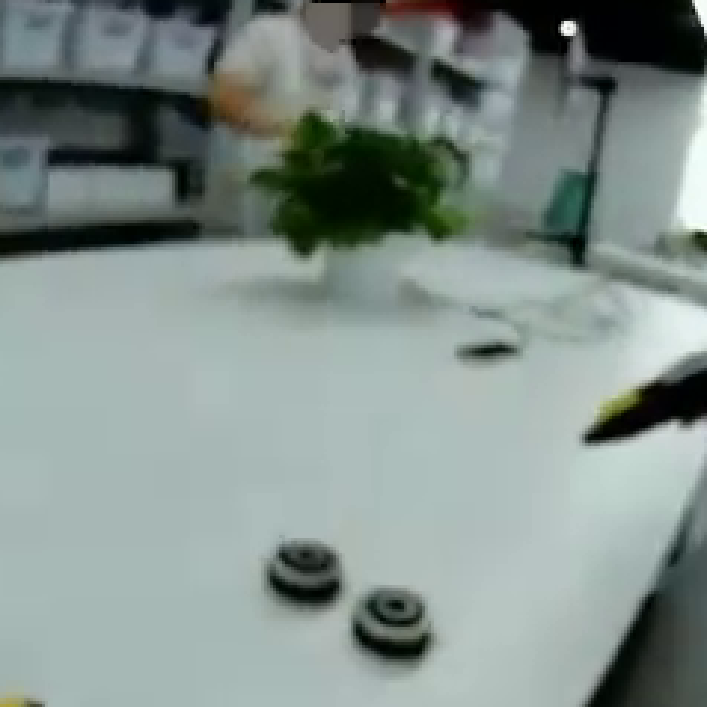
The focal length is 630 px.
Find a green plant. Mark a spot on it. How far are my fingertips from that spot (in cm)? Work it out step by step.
Where the fingertips would meet: at (410, 705), depth ≈ 11.6 cm
Green plant: at (343, 185), depth ≈ 91.5 cm
Forward = object depth − fingertip depth = 91.5 − 11.6 = 79.9 cm
Right of the fingertips ≈ -7.9 cm
Down from the fingertips ≈ -39.8 cm
Straight-line distance = √(forward² + right² + down²) = √(79.9² + (-7.9)² + (-39.8)²) = 89.6 cm
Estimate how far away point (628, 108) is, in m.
4.681
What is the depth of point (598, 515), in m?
0.481
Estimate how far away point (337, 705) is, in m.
0.270
